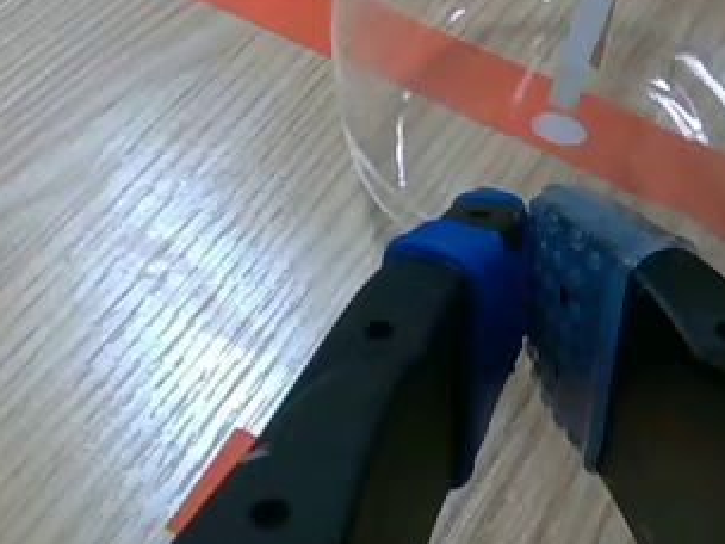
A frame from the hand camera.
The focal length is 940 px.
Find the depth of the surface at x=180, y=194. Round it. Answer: 0.19 m
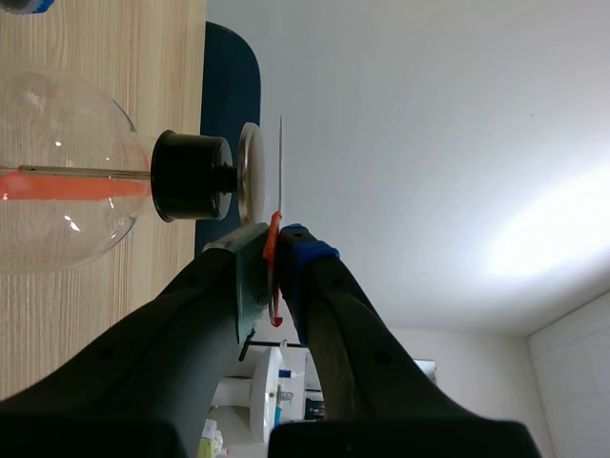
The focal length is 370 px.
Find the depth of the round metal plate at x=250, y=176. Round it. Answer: 0.15 m
